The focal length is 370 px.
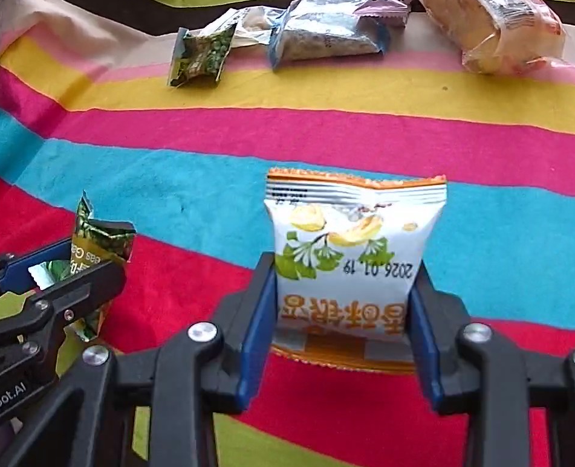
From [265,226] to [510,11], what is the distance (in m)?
0.175

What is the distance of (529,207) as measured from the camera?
0.140 metres

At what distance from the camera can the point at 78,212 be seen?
6.57 inches

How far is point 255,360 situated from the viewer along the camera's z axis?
0.086m

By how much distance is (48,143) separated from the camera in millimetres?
323

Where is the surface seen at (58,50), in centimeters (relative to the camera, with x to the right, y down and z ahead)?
(-27.0, -18.9, 32.7)

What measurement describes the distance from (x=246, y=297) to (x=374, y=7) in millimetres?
217

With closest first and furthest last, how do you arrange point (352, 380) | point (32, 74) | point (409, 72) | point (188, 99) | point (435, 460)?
point (435, 460), point (352, 380), point (409, 72), point (188, 99), point (32, 74)

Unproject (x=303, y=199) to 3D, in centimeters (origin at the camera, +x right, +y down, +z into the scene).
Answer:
(0.5, -1.1, 11.6)

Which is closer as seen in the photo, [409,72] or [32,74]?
[409,72]

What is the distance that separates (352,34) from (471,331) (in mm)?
216

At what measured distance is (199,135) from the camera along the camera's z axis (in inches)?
9.42

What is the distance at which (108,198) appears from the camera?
0.782 feet

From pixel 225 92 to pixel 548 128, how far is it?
21.7cm

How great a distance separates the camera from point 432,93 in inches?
7.62

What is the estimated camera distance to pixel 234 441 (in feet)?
0.438

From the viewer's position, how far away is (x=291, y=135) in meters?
0.211

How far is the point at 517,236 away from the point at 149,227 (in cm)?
19.3

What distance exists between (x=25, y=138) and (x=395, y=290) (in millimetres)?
395

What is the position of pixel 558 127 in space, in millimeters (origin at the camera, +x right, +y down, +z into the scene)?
(143, -52, 153)

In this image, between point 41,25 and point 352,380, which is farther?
point 41,25

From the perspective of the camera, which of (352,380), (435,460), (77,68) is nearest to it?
(435,460)

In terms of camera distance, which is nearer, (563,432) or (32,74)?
(563,432)
